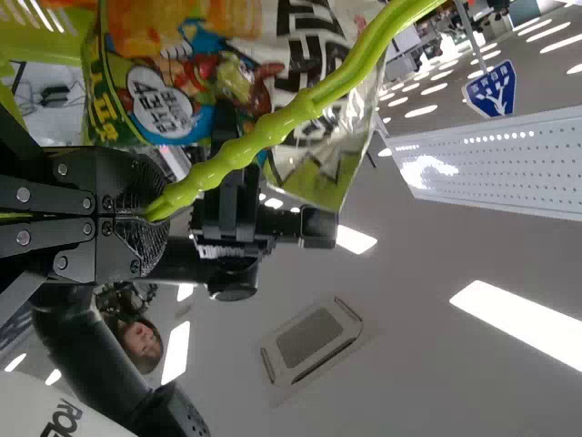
Relative to the camera, the spot at (75, 177) sits at a depth of 141 mm.
The range from the camera to the spot at (78, 173) is 142 mm.
The Euclidean distance from the spot at (75, 177) to the spot at (78, 173) measures 2 mm.
